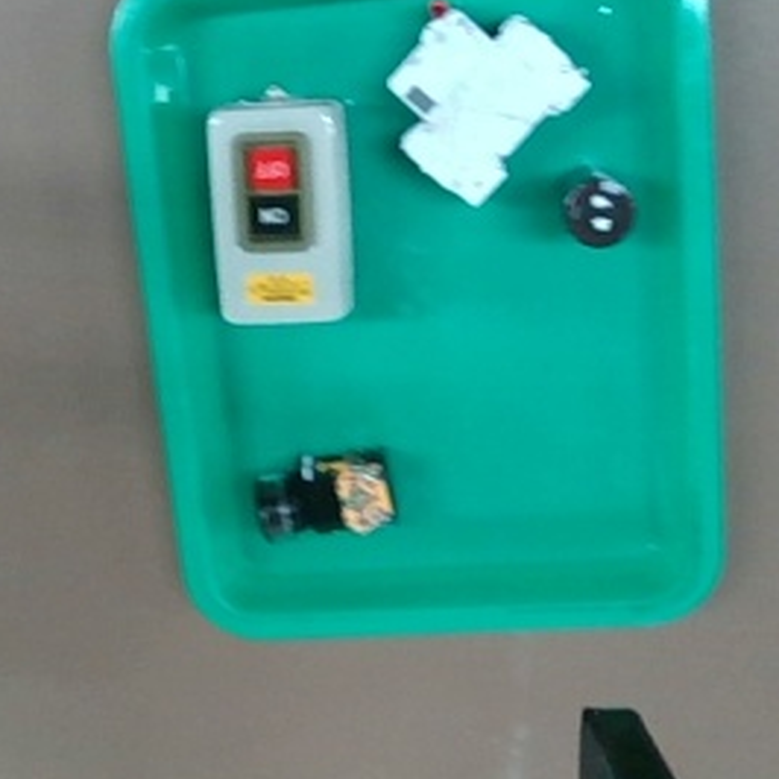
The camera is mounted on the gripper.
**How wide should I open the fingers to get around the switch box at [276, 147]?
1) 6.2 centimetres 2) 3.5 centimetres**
1)

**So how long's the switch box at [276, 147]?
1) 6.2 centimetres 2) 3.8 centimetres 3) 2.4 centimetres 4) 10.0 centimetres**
4)

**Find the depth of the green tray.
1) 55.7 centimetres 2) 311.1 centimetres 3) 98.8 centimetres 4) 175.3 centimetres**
1)

